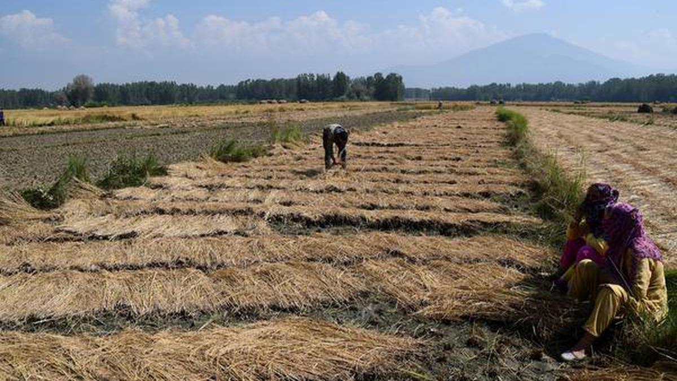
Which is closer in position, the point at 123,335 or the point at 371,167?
the point at 123,335

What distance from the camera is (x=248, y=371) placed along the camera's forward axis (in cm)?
353

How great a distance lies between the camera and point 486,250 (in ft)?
19.1

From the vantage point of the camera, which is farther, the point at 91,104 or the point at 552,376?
the point at 91,104

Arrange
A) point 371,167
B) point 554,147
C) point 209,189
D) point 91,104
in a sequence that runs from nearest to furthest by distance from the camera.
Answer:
point 209,189
point 371,167
point 554,147
point 91,104

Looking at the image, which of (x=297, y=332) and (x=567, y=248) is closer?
(x=297, y=332)

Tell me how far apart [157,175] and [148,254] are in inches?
197

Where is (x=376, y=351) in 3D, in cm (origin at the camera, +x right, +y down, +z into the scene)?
(26, 111, 380)

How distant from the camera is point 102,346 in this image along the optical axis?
378cm

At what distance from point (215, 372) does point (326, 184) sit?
19.8 ft

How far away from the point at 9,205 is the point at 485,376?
643cm

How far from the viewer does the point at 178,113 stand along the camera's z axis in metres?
46.5

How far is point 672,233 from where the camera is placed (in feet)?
20.2

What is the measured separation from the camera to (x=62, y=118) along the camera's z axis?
36062 mm

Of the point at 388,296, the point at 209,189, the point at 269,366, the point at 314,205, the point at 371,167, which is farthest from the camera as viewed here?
the point at 371,167

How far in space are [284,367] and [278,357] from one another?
0.41ft

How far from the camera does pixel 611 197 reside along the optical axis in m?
4.39

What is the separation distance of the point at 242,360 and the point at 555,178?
6.54 m

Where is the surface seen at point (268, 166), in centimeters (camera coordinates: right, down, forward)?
(-150, -51, 1185)

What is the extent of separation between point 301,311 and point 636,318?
2.50 metres

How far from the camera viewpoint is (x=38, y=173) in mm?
12766

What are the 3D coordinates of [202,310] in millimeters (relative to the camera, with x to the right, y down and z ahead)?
(-1121, 988, 4535)

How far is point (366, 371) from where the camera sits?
3586 millimetres
